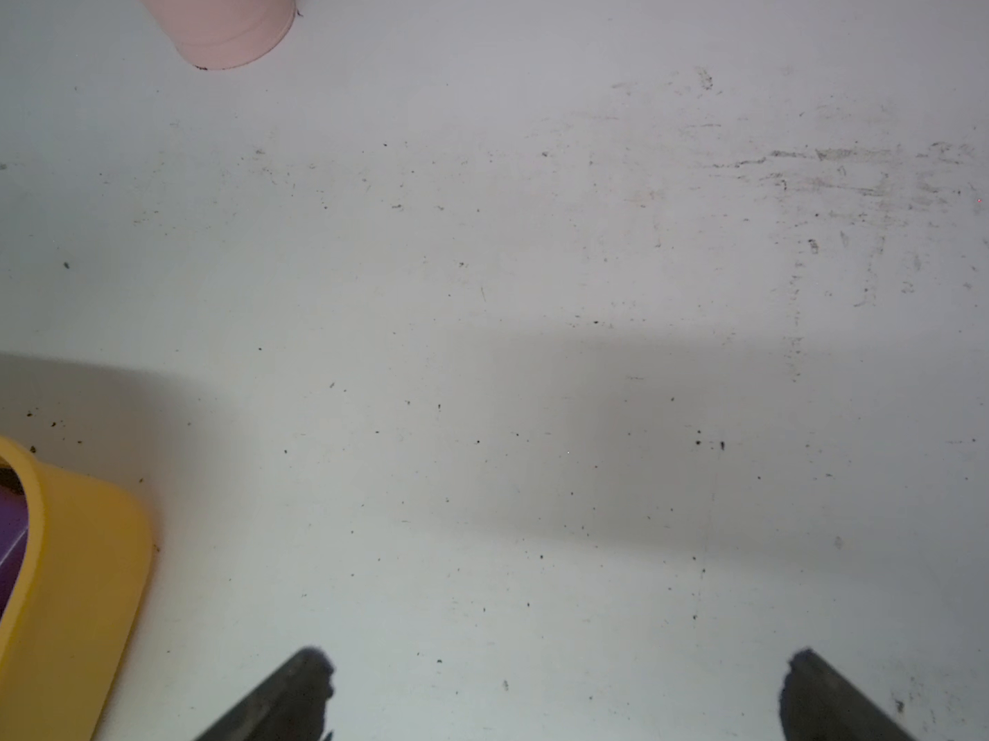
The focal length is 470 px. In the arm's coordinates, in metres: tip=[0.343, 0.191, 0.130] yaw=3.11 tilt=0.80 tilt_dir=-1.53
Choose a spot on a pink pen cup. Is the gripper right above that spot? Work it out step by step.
Pink pen cup: pixel (220, 30)
Spot straight below the gripper: (564, 626)
Gap right in the image: about -0.232 m
Gap up in the image: about 0.345 m
Image right, in the arm's axes = (cos(yaw), sin(yaw)) = (cos(3.11), sin(3.11)) = (-1.000, 0.032)
Image up, in the arm's axes = (-sin(yaw), cos(yaw)) = (-0.032, -1.000)
Move = gap right * image right + gap up * image up = -0.232 * (-1.000, 0.032) + 0.345 * (-0.032, -1.000) = (0.221, -0.352) m
New position = tip + move = (0.343, 0.191) + (0.221, -0.352) = (0.564, -0.161) m
Distance to move = sqrt(0.221^2 + (-0.352)^2) = 0.416 m
Lined up (within 0.02 m)? 0.416 >= 0.02, so no
